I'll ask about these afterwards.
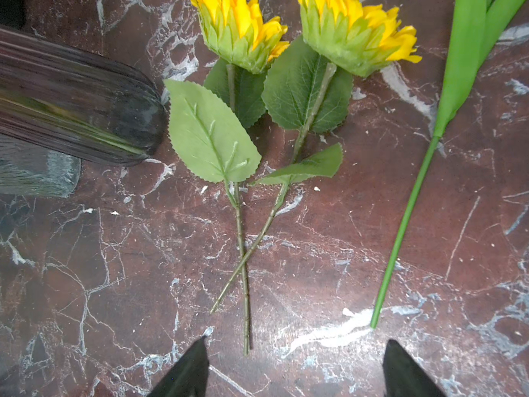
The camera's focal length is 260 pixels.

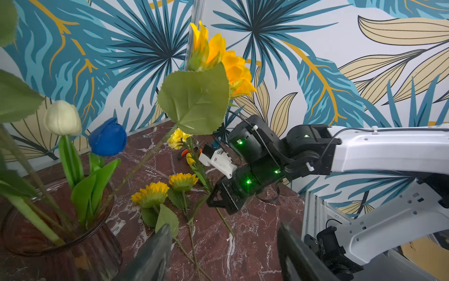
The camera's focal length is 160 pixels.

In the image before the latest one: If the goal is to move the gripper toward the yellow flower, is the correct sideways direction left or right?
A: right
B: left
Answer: A: right
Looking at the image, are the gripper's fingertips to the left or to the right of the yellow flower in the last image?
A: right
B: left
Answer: A: right
